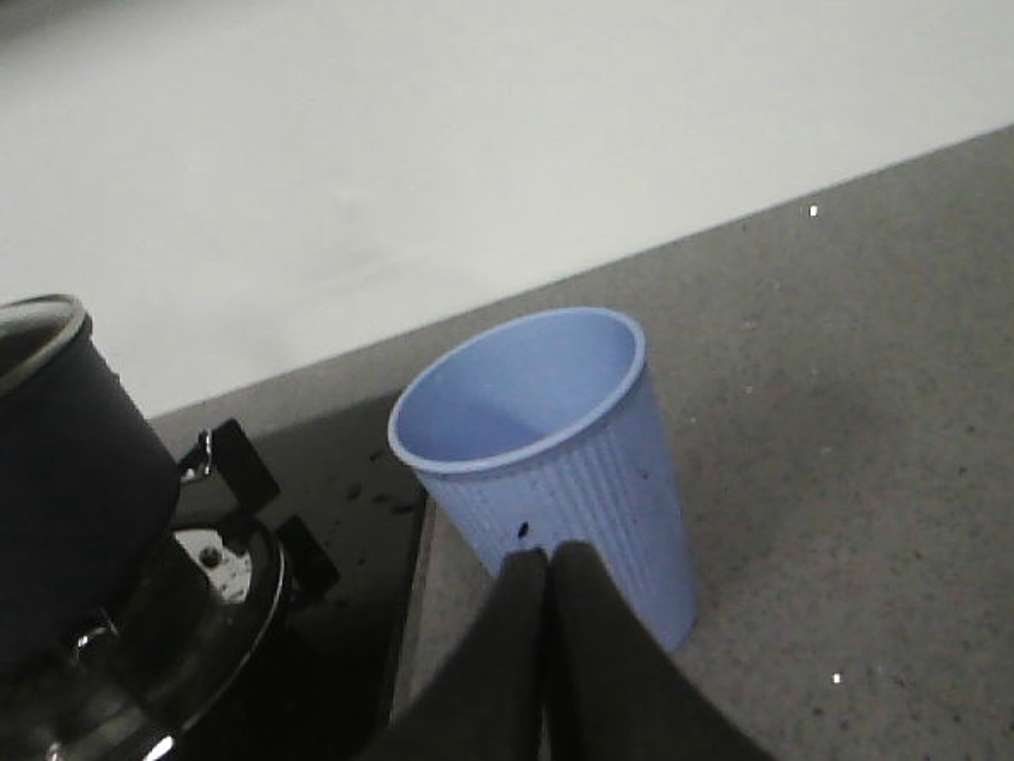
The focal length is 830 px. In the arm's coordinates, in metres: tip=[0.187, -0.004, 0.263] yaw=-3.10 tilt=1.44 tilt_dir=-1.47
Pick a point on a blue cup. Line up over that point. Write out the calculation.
Blue cup: at (544, 402)
Where the gripper would land: below the picture
Gap right in the picture ≈ -0.026 m
Gap up in the picture ≈ 0.168 m
Picture right, in the arm's axes = (cos(yaw), sin(yaw)) = (cos(-3.10), sin(-3.10)) = (-0.999, -0.042)
Picture up, in the arm's axes = (-sin(yaw), cos(yaw)) = (0.042, -0.999)
Move = gap right · picture right + gap up · picture up = -0.026 · (-0.999, -0.042) + 0.168 · (0.042, -0.999) = (0.033, -0.167) m
New position = tip + move = (0.187, -0.004) + (0.033, -0.167) = (0.220, -0.171) m
Distance to move = √(0.033² + (-0.167)²) = 0.170 m
Lined up before the move (within 0.02 m)? 0.170 ≥ 0.02, so no
